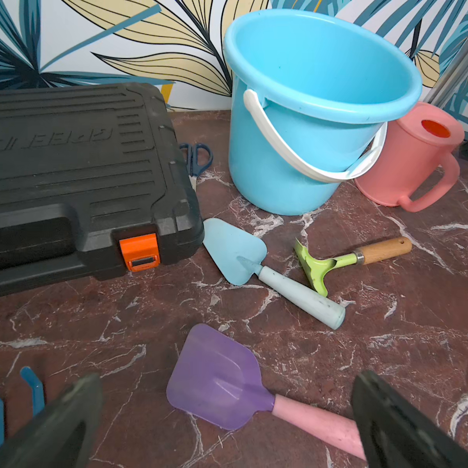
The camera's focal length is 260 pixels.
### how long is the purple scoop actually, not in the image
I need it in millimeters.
About 100mm

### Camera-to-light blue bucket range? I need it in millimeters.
About 385mm

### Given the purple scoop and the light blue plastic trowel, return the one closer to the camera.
The purple scoop

